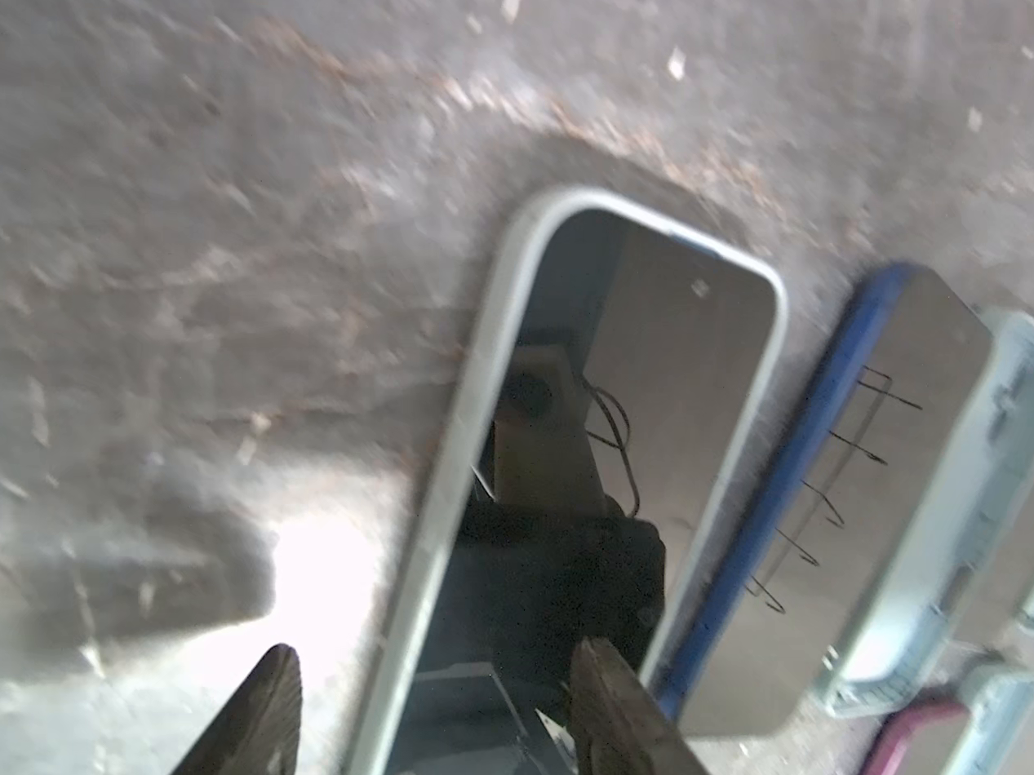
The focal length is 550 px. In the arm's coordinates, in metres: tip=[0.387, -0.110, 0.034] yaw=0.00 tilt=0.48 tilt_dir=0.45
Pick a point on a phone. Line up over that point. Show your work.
Phone: pixel (632, 320)
Where the gripper would land: (393, 614)
Gap right in the image ~ 0.050 m
Gap up in the image ~ 0.054 m
Image right, in the arm's axes = (cos(yaw), sin(yaw)) = (cos(0.00), sin(0.00)) = (1.000, 0.000)
Image up, in the arm's axes = (-sin(yaw), cos(yaw)) = (0.000, 1.000)
Move = gap right * image right + gap up * image up = 0.050 * (1.000, 0.000) + 0.054 * (0.000, 1.000) = (0.050, 0.054) m
Goal = tip + move = (0.387, -0.110) + (0.050, 0.054) = (0.437, -0.056) m
Length of the move = sqrt(0.050**2 + 0.054**2) = 0.074 m
Lined up to begin with (within 0.02 m)? 0.074 >= 0.02, so no
